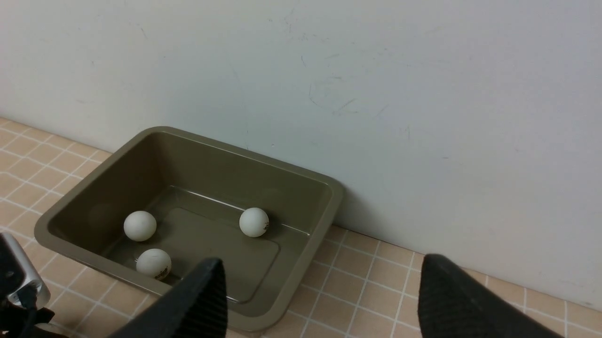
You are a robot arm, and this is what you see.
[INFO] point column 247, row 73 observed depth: 50.2 centimetres
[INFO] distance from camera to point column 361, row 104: 47.1 centimetres
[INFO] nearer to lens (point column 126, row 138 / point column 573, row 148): point column 573, row 148
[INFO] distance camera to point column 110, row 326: 49.1 centimetres
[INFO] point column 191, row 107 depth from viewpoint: 57.4 centimetres
